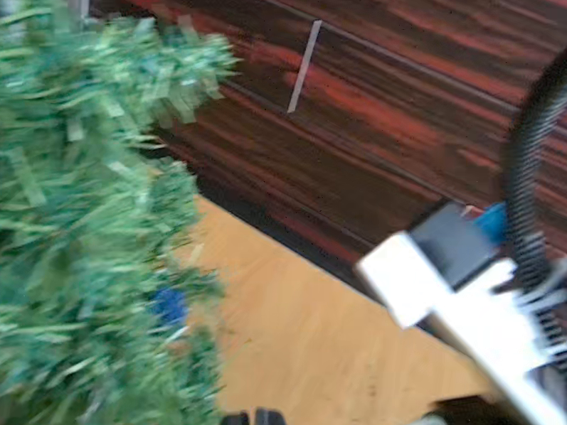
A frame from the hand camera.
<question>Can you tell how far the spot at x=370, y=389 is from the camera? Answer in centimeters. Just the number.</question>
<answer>51.6</answer>
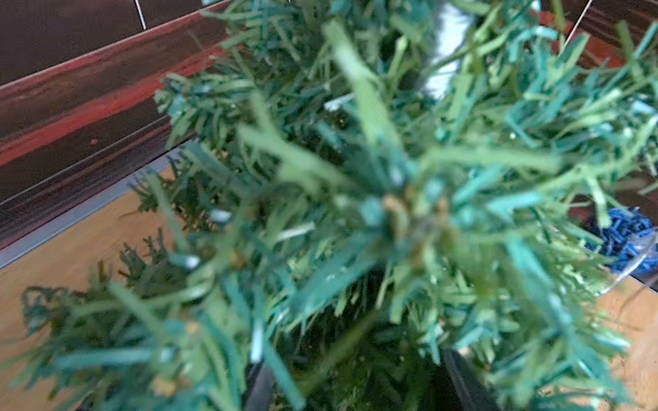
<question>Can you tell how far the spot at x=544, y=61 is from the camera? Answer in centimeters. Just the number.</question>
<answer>8.0</answer>
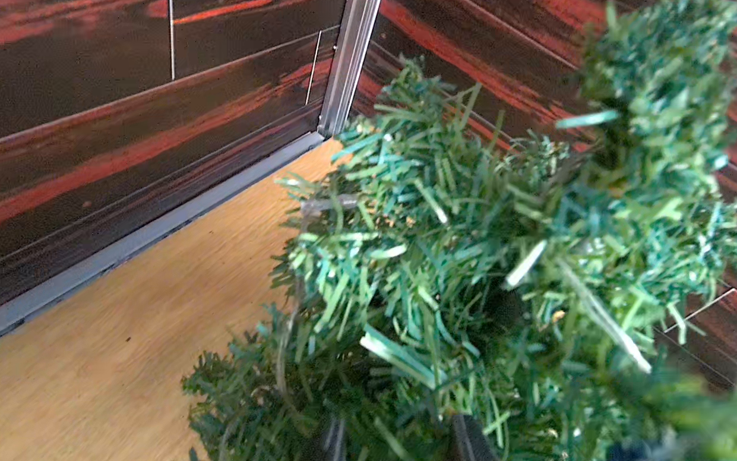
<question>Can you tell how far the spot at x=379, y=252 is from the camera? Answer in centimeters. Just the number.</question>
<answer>12.5</answer>
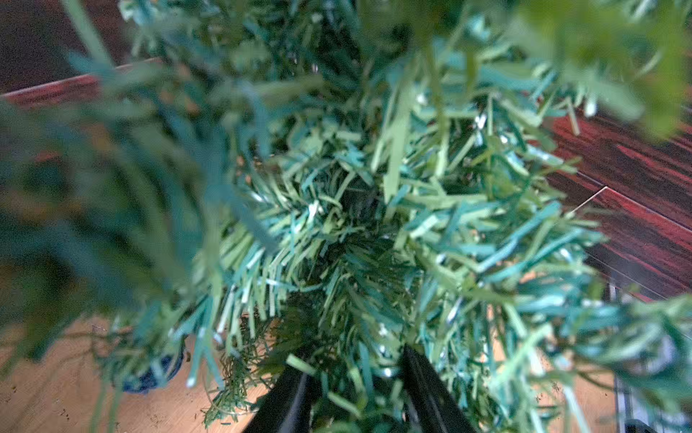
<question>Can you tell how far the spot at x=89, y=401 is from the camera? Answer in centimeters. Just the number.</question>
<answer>23.2</answer>
